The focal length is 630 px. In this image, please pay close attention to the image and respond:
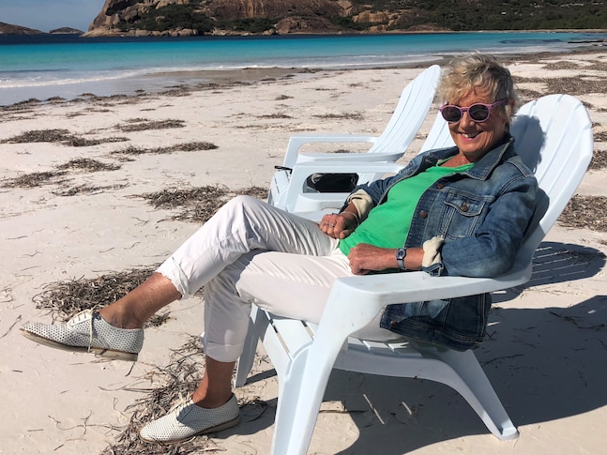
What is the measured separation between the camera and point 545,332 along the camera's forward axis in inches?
114

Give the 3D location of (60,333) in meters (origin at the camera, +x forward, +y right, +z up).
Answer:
(2.01, -0.78, -0.34)

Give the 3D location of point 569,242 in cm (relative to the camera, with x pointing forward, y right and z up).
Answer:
(396, 169, -10)

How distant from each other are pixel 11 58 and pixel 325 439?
37.0 m

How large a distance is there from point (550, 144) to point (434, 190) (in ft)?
1.84

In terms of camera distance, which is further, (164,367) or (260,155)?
(260,155)

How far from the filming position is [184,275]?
1991 millimetres

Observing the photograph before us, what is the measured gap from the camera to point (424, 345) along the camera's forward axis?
2.06m

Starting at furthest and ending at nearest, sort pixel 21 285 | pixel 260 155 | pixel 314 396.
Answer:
pixel 260 155, pixel 21 285, pixel 314 396

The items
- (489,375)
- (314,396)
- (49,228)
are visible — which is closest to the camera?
(314,396)

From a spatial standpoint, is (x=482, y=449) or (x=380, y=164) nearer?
(x=482, y=449)

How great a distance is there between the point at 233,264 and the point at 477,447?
3.39 ft

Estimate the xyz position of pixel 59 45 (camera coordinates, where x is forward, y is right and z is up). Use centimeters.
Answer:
(5722, -2223, 1659)

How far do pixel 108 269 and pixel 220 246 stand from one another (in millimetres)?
1873

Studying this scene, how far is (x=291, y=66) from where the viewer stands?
82.8ft

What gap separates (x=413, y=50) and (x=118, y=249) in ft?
121

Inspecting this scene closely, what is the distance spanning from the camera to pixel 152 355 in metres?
2.75

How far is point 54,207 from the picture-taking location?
4.91m

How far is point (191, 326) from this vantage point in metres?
3.01

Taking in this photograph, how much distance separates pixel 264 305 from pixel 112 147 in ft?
19.1

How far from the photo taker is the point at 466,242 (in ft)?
6.06

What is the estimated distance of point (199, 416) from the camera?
216 centimetres

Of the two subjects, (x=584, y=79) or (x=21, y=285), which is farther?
(x=584, y=79)
